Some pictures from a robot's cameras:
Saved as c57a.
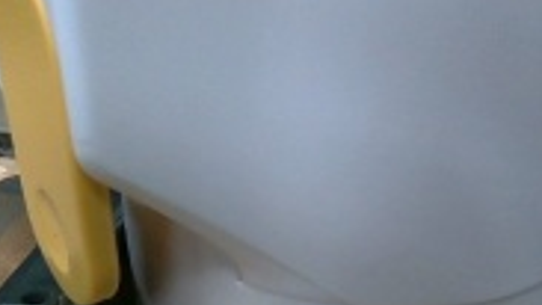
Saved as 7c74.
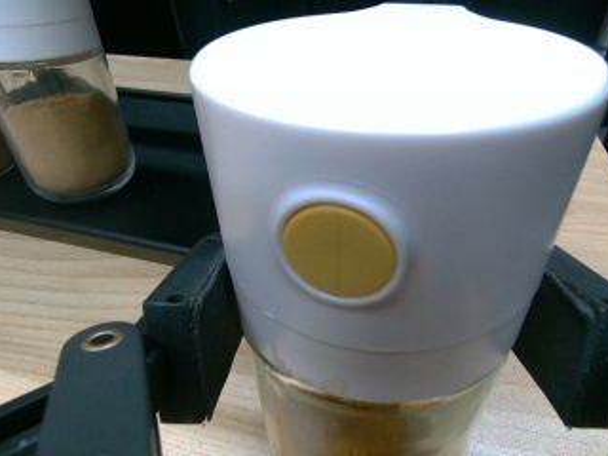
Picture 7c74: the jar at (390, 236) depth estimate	1.7 inches
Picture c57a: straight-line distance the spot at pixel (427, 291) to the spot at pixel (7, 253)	5.4 inches
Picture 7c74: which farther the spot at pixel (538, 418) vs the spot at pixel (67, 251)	The spot at pixel (67, 251)
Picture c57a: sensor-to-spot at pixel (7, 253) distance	6.6 inches
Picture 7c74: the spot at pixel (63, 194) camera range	8.9 inches
